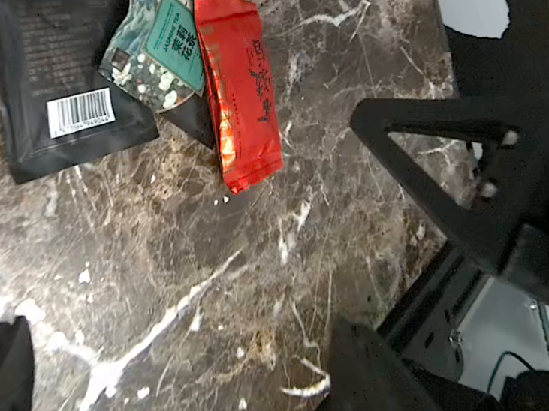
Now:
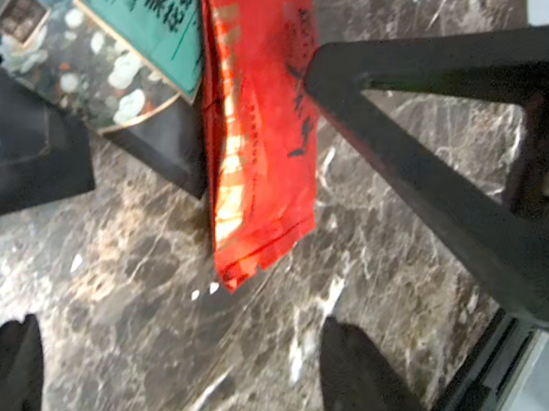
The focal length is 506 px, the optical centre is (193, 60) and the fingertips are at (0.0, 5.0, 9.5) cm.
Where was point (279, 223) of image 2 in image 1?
[259, 161]
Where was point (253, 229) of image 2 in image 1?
[243, 163]
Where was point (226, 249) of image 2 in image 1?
[229, 173]
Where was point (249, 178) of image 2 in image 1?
[236, 132]
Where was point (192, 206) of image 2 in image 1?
[208, 153]
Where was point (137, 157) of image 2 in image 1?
[176, 125]
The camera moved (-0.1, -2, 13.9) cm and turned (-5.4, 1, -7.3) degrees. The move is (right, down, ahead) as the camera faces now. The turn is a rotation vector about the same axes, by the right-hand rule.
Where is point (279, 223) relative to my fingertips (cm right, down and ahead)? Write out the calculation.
In image 1: (259, 161)
Lens distortion: small
With the camera's turn undone = (259, 161) rotated by (5.4, -1, 7.3) degrees = (239, 119)
Shift in y = 119 - 223 = -104 px
Pixels from centre = 119 - 60 = 59 px
Depth = (focal length × move down - pixels from centre × move ahead) / shift = (506 × (-2) - 59 × 13.9) / (-104) = (-1012 - 820.1) / (-104) = -1832.1 / (-104) = 17.6 cm
Right of the camera ≈ 3.0 cm
Down from the camera ≈ 5.3 cm
From the fingertips = (right, down, depth) - fingertips = (3.0, 5.3, 17.6) - (0.0, 5.0, 9.5) = (3.0, 0.3, 8.1) cm
Would closing now pinch that exact spot? no
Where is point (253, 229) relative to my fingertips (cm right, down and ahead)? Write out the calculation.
In image 1: (243, 163)
Lens distortion: small
With the camera's turn undone = (243, 163) rotated by (5.4, -1, 7.3) degrees = (223, 119)
Shift in y = 119 - 229 = -110 px
Pixels from centre = 119 - 60 = 59 px
Depth = (focal length × move down - pixels from centre × move ahead) / shift = (506 × (-2) - 59 × 13.9) / (-110) = (-1012 - 820.1) / (-110) = -1832.1 / (-110) = 16.7 cm
Right of the camera ≈ 2.0 cm
Down from the camera ≈ 5.2 cm
From the fingertips = (right, down, depth) - fingertips = (2.0, 5.2, 16.7) - (0.0, 5.0, 9.5) = (2.0, 0.2, 7.2) cm
Would closing now pinch that exact spot? no
